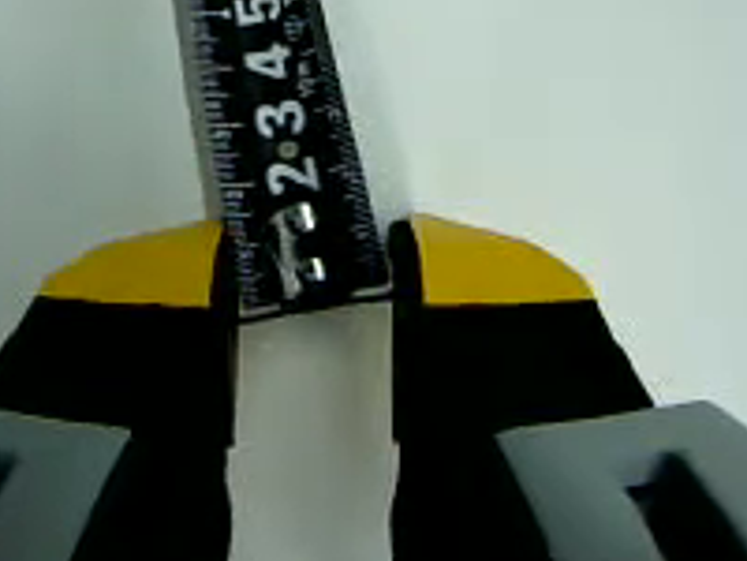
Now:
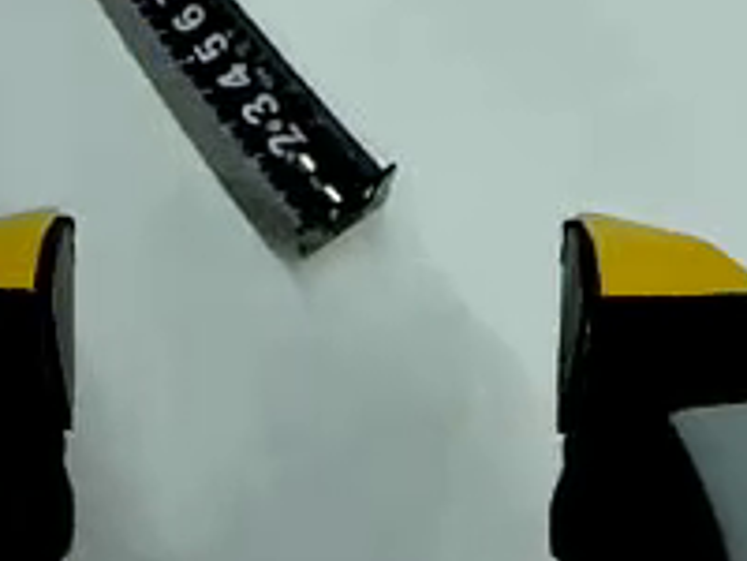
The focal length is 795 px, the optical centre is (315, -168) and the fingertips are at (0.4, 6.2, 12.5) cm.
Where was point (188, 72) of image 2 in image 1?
[219, 17]
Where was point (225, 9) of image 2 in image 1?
out of view
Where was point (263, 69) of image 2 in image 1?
[307, 67]
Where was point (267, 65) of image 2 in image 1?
[313, 64]
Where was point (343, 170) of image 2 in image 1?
[340, 245]
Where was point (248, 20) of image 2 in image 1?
out of view
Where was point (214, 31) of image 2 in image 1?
out of view
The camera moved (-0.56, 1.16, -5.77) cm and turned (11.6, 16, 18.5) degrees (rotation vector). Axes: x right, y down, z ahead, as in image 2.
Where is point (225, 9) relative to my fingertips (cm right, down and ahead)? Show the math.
Match in image 1: out of view, so can't triangulate
Estimated depth ≈ 19.0 cm
Right of the camera = (x − centre x) × depth ÷ focal length = (225 − 315) × 19.0 ÷ 795 = -2.2 cm
Down from the camera = (y − centre y) × depth ÷ focal length = (9 − (-168)) × 19.0 ÷ 795 = 4.2 cm
From the fingertips = (right, down, depth) − fingertips = (-2.2, 4.2, 19.0) − (0.4, 6.2, 12.5) = (-2.6, -2.0, 6.5) cm
Between the fingers? no
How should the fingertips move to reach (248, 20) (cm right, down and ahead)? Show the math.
Match in image 1: out of view, so can't triangulate
Estimated depth ≈ 19.0 cm
Right of the camera = (x − centre x) × depth ÷ focal length = (248 − 315) × 19.0 ÷ 795 = -1.6 cm
Down from the camera = (y − centre y) × depth ÷ focal length = (20 − (-168)) × 19.0 ÷ 795 = 4.5 cm
From the fingertips = (right, down, depth) − fingertips = (-1.6, 4.5, 19.0) − (0.4, 6.2, 12.5) = (-2.0, -1.7, 6.5) cm
Between the fingers? no
